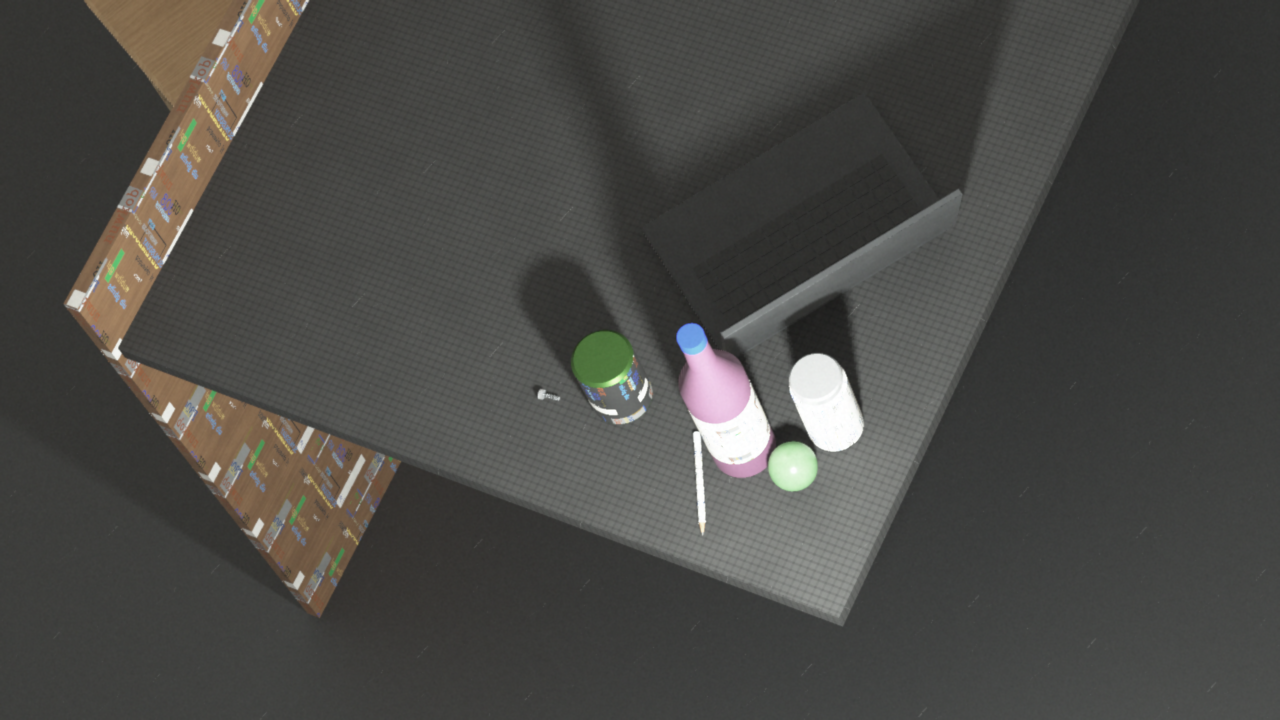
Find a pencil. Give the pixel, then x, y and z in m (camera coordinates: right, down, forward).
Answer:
(699, 480), at (0.069, 0.139, 4.619)

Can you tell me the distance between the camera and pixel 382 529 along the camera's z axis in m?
5.68

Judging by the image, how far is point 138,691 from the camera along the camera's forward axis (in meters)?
5.65

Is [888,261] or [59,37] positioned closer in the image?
[888,261]

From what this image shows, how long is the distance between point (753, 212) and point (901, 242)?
0.24 metres

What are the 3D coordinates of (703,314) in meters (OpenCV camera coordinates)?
(0.075, -0.053, 4.705)

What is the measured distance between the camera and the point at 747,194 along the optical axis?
4761 millimetres

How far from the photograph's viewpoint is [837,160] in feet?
15.60

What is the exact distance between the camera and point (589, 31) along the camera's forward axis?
492.1 centimetres

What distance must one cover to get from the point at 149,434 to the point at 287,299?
1.03 meters

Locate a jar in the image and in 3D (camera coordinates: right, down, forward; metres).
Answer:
[825,402], at (0.208, 0.048, 4.491)

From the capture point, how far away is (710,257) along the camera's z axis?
473.4 centimetres

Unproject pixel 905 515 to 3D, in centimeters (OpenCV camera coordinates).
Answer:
(36.6, 21.4, 551.1)

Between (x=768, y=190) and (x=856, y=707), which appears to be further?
(x=856, y=707)

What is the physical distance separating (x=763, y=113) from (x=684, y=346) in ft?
1.78

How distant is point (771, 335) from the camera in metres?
4.68

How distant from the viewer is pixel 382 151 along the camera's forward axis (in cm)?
491.2

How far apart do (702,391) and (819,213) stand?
0.39 meters

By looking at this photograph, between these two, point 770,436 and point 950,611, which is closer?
point 770,436
